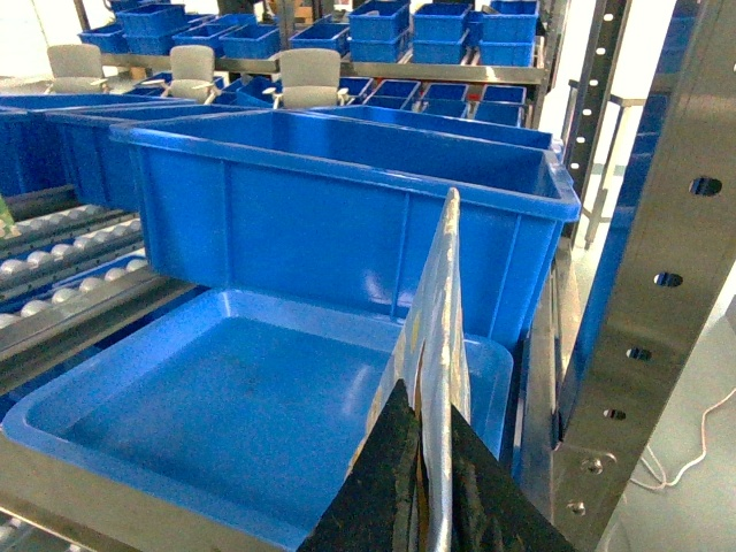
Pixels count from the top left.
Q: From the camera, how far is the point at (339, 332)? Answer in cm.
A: 47.4 centimetres
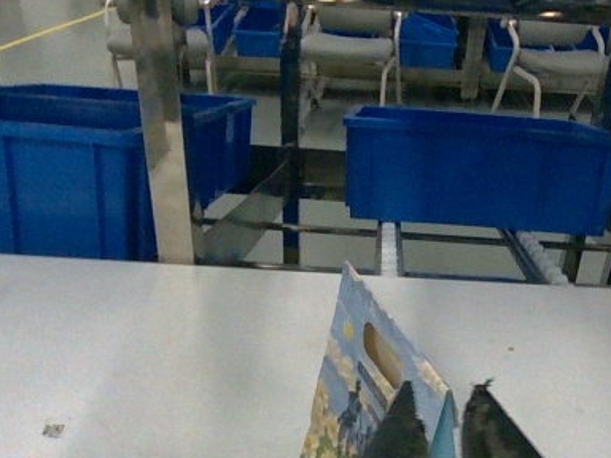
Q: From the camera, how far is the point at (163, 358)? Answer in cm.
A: 54.4 centimetres
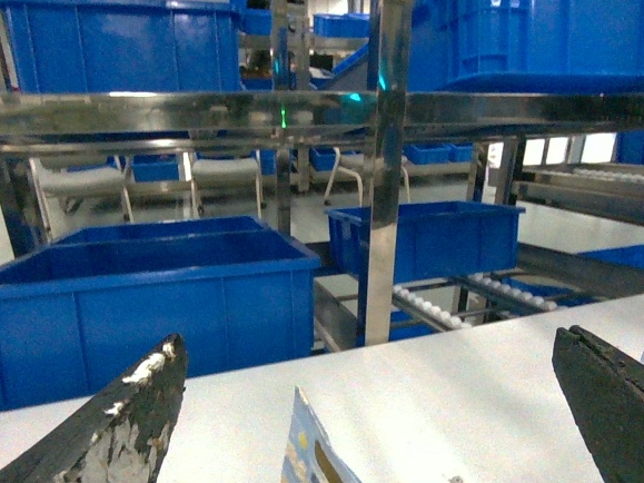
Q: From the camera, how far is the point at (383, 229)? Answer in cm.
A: 58.7 centimetres
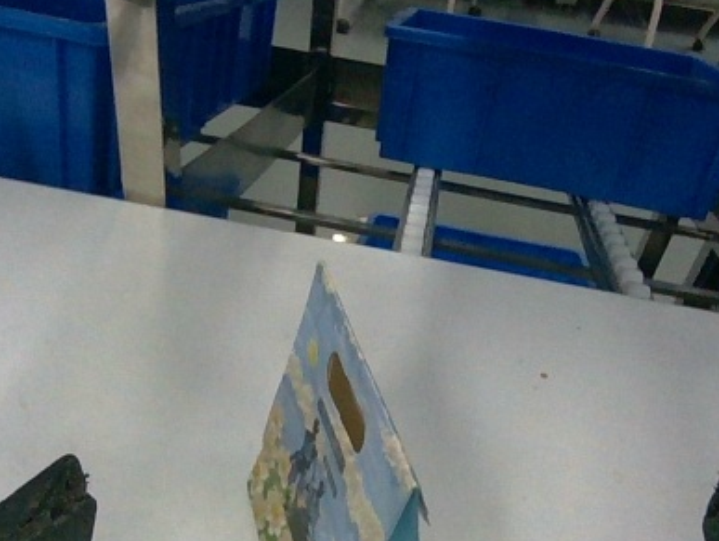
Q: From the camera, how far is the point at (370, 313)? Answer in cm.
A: 54.0 centimetres
